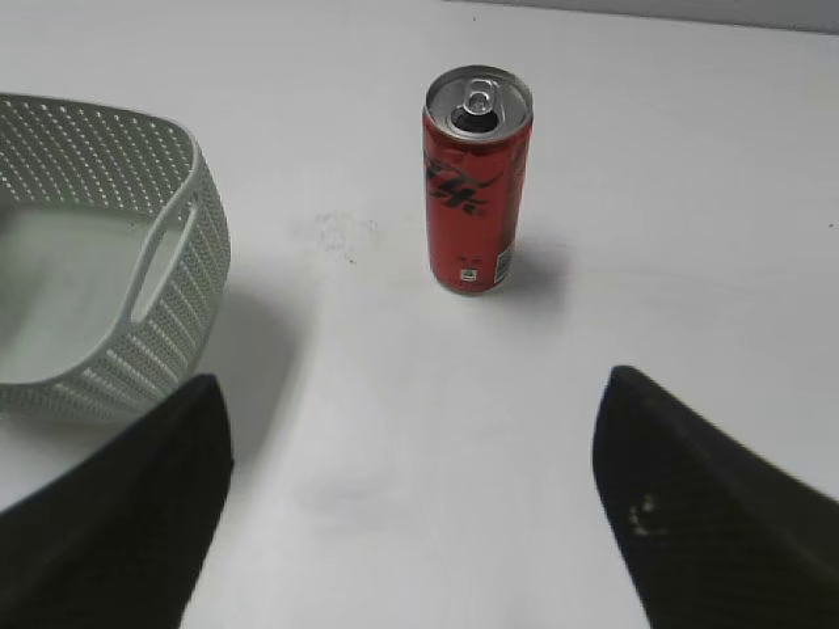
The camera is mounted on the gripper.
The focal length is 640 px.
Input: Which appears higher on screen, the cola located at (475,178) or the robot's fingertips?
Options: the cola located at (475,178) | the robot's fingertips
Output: the cola located at (475,178)
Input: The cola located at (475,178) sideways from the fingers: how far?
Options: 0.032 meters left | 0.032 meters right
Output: 0.032 meters right
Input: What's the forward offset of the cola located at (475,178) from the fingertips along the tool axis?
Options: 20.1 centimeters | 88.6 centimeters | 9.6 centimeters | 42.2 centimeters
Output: 20.1 centimeters
